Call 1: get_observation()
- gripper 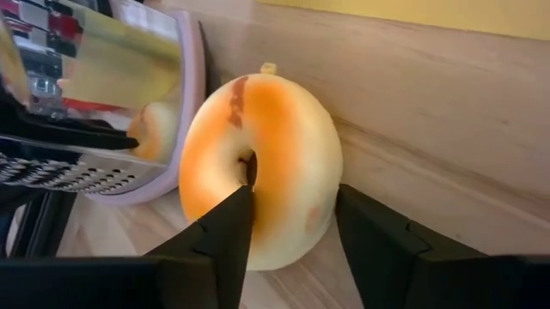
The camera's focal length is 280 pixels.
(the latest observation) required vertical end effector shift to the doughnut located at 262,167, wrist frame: up 0.5 inches
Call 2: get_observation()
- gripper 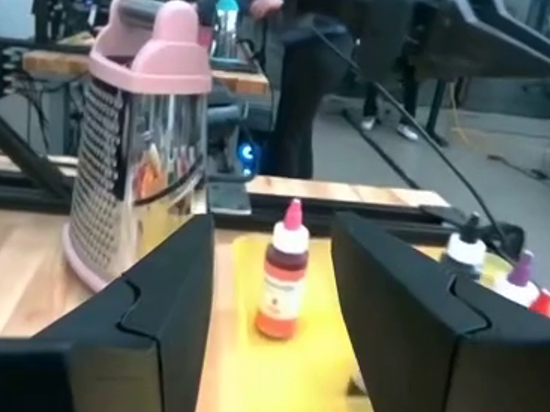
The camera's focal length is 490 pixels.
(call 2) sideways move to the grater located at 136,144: left 3.7 inches
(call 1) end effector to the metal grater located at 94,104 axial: 1.7 inches
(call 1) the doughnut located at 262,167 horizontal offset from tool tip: left 0.6 inches
